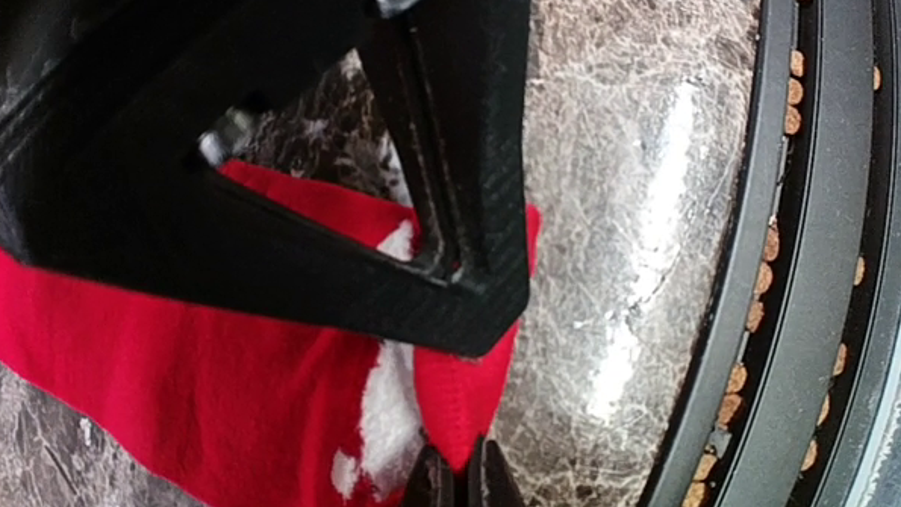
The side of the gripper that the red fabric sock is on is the left.
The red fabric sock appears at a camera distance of ten centimetres.
